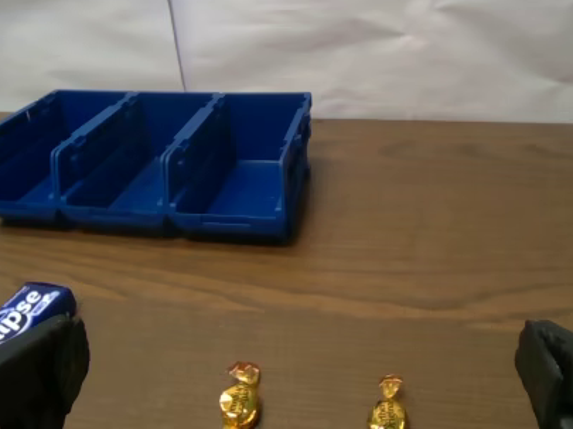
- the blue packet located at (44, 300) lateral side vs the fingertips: left
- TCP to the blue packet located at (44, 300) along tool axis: 6 inches
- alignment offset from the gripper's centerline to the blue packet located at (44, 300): left: 7 inches, down: 6 inches
